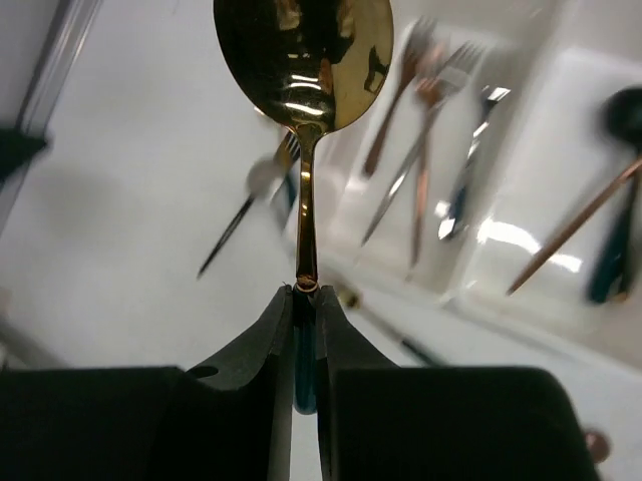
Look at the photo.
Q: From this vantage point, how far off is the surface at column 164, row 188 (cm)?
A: Looks like 46.6 cm.
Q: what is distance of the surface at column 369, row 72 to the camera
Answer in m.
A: 0.142 m.
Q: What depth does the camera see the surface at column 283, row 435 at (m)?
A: The depth is 0.070 m.
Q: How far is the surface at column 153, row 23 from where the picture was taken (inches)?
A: Approximately 19.0 in.
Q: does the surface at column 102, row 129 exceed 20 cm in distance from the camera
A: Yes
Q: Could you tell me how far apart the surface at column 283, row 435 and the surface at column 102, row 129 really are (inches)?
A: roughly 21.0 in
